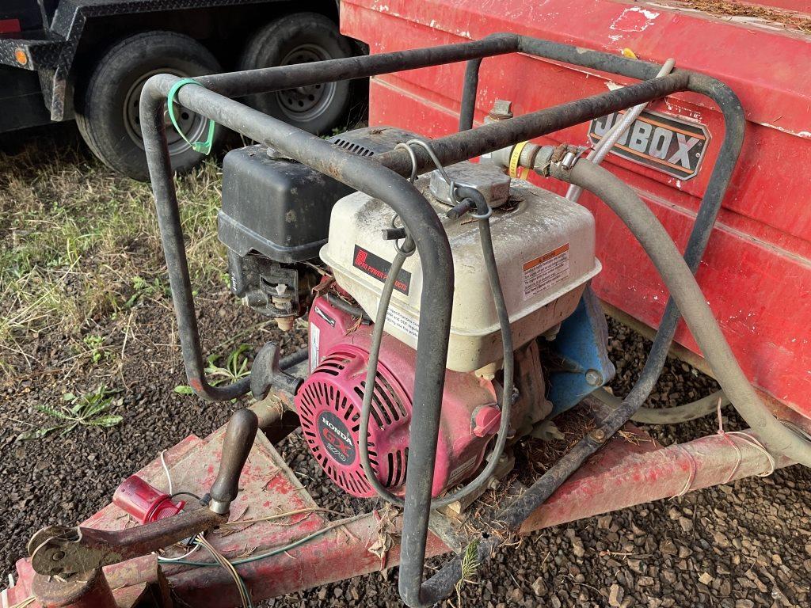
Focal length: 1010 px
1. What distance is the red engine housing from the camera at?
(A) 40 in (B) 81 in (C) 57 in
A
2. Now find how far the black air filter cover at pixel (288, 198) is from the red engine housing at pixel (387, 408).
(A) 17 in (B) 30 in (C) 10 in (D) 54 in
C
3. i need the depth for the spot at pixel (769, 384)
(A) 69 in (B) 111 in (C) 27 in (D) 44 in
D
4. In this picture, how far from the camera is the portable water pump?
(A) 124 in (B) 70 in (C) 22 in (D) 39 in
D
5. How far into the scene is the black air filter cover, counting from the camera?
(A) 87 in (B) 42 in (C) 181 in (D) 376 in
B
6. What is the distance between the camera and the electrical wire at pixel (272, 550)?
(A) 9 in (B) 42 in (C) 91 in (D) 19 in
B
